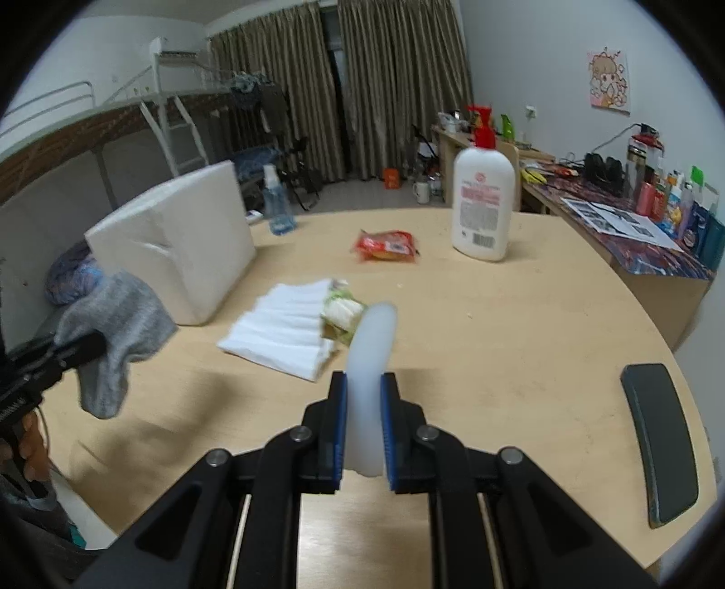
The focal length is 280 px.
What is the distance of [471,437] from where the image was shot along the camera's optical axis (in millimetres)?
170

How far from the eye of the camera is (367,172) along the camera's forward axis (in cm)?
332.5

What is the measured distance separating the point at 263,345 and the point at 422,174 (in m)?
2.99

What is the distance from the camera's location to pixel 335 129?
3.00 m

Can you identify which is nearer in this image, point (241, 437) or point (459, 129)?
point (241, 437)

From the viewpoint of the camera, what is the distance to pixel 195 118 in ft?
8.12

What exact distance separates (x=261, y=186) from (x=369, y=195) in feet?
4.30

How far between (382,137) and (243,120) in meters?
1.94

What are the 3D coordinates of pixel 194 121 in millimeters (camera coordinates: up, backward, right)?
(2410, -2456, -2169)

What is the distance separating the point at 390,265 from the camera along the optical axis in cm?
34.8

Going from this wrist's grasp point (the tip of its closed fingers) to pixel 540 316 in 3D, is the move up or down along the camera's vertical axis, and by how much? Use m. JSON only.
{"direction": "up", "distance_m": 0.028}

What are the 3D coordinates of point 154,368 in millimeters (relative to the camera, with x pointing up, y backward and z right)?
(-68, -247, -239)

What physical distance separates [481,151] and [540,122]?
172.8 cm

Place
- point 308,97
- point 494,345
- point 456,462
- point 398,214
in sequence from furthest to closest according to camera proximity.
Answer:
point 308,97 → point 398,214 → point 494,345 → point 456,462

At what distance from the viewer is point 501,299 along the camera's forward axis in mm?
278

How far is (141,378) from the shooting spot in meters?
0.24

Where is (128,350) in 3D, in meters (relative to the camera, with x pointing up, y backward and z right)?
(-0.027, -0.130, -0.152)

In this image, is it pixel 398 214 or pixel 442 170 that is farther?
pixel 442 170

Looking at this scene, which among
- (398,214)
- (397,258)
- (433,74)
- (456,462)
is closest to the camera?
(456,462)

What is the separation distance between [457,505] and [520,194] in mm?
890

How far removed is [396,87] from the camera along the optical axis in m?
2.54

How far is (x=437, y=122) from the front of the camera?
8.968 ft

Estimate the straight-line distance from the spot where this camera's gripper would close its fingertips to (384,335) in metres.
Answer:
0.03

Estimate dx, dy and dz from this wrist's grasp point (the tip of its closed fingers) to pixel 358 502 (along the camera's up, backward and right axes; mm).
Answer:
(-86, -16, -4)

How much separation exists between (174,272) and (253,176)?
115.80 inches

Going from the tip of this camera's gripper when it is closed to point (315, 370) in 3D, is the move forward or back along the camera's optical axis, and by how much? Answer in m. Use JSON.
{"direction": "forward", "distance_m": 0.094}

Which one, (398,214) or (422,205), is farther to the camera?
(422,205)
